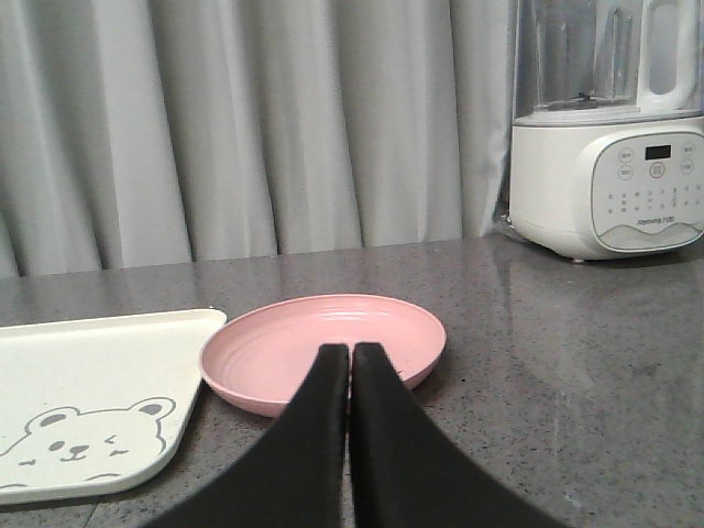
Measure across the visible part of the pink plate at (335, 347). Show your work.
Real size ≈ 19.3 cm
Edge pixels: (203, 375), (441, 325)
Size in the image = √((441 - 203)² + (375 - 325)²) = 243 px
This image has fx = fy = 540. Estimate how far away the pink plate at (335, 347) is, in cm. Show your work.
Depth = focal length × real size / size in the image = 540 × 19.3 / 243 = 42.9 cm
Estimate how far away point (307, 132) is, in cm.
79.0
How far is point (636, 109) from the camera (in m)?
0.633
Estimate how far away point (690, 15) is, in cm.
60.6
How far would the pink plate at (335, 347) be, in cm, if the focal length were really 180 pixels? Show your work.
Depth = focal length × real size / size in the image = 180 × 19.3 / 243 = 14.3 cm
